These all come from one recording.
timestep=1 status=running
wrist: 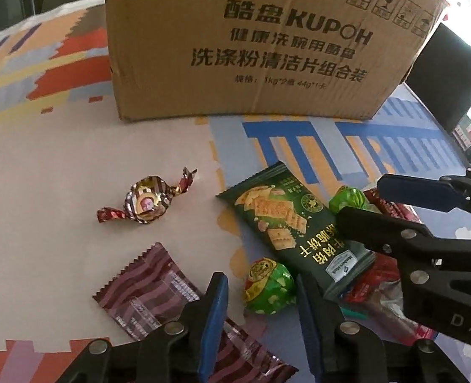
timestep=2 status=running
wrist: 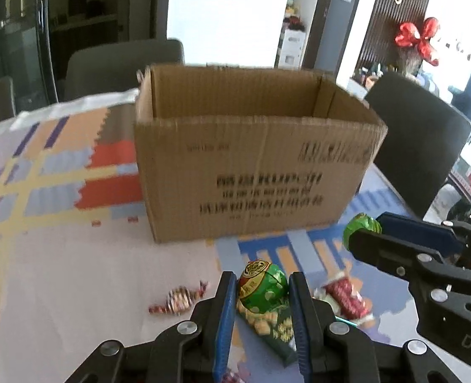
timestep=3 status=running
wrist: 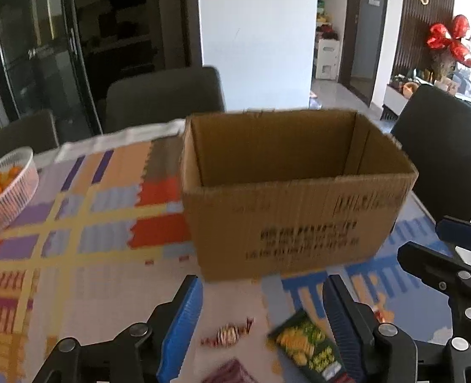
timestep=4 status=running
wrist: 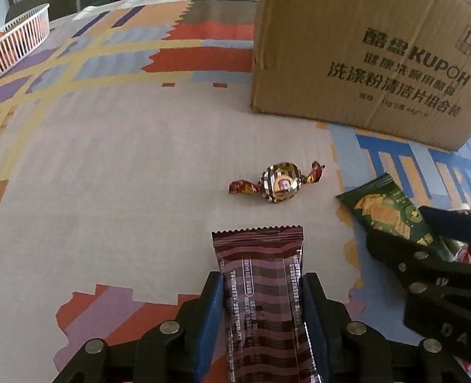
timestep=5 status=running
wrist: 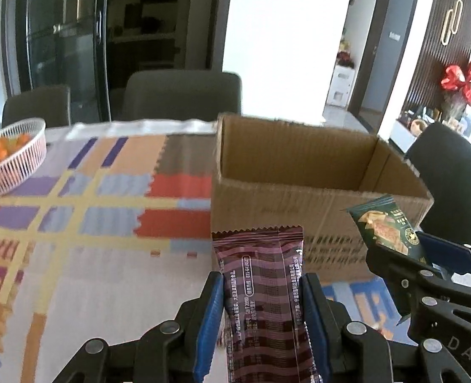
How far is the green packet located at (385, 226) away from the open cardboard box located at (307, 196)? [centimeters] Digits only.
7.4
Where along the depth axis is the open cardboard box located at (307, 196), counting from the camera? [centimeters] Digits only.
21.1
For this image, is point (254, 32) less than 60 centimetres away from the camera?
No.
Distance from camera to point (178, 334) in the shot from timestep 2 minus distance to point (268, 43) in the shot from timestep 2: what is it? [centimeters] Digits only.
-119.2
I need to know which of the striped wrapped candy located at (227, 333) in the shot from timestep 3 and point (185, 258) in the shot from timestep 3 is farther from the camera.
point (185, 258) in the shot from timestep 3
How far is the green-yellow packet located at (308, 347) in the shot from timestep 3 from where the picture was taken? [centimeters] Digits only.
22.1
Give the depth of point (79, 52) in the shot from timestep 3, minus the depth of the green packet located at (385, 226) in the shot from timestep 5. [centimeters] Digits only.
102.7
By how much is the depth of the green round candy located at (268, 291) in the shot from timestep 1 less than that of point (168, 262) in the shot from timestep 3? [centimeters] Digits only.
22.3
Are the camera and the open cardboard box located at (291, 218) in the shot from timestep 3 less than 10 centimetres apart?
No.
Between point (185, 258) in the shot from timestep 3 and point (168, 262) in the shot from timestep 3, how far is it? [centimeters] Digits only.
2.5
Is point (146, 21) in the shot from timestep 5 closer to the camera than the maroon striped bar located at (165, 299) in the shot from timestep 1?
No.
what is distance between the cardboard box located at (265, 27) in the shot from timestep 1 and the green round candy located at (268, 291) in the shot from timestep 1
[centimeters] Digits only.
14.6
